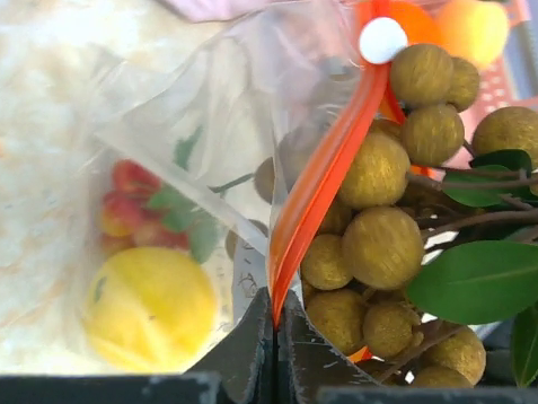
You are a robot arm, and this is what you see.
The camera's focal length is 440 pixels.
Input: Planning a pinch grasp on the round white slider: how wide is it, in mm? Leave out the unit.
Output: 16
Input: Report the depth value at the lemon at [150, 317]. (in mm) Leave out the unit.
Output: 302
